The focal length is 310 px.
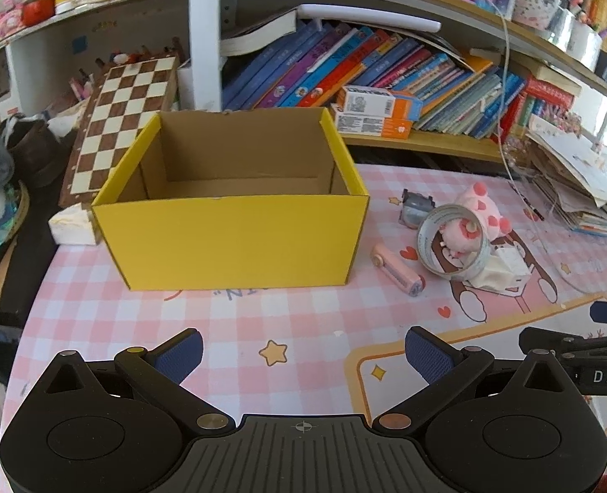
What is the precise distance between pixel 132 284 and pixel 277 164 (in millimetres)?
264

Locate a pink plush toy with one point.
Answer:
(481, 213)

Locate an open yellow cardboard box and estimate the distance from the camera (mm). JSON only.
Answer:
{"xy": [233, 242], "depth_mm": 269}

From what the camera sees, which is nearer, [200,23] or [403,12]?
[200,23]

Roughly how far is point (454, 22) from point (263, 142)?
22.16 inches

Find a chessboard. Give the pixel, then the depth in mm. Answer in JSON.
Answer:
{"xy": [125, 117], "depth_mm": 380}

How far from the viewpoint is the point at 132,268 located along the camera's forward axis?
280 mm

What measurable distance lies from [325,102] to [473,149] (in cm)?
32.6

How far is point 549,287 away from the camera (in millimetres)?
355

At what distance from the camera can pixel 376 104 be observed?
1.576 ft

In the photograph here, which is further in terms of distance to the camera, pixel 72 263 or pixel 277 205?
pixel 72 263

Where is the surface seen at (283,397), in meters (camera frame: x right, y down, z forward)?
(-0.017, 0.127, 0.242)

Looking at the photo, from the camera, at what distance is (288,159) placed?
0.445 metres

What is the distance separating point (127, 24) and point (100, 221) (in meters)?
0.606

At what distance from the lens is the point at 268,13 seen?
0.538 meters

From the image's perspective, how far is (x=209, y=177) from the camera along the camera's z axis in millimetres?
449

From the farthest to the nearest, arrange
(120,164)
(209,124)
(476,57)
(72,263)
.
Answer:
1. (476,57)
2. (209,124)
3. (72,263)
4. (120,164)

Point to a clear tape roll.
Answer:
(450,240)

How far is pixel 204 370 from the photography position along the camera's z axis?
251 millimetres

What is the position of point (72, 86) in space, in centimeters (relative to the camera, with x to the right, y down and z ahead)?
(-49.5, -34.7, 46.4)

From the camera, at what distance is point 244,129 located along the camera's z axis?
403mm
